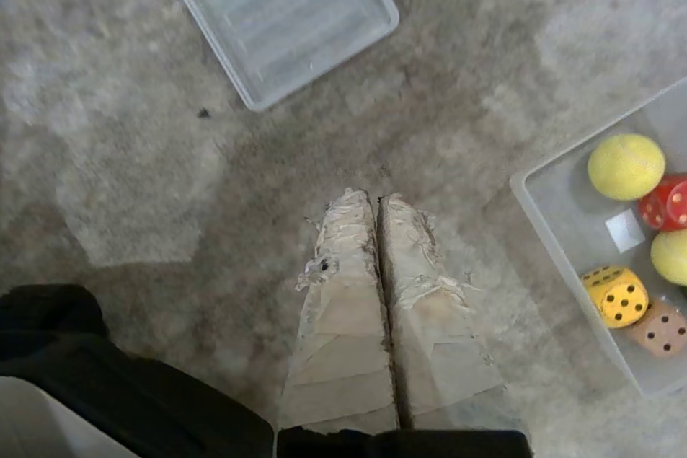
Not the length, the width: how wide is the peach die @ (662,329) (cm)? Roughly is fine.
5cm

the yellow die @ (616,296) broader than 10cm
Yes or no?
no

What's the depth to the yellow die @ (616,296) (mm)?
451mm

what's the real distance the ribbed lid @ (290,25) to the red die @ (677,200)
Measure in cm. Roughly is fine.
42cm

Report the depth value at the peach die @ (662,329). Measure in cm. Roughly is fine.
45cm

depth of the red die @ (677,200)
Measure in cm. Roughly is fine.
44cm

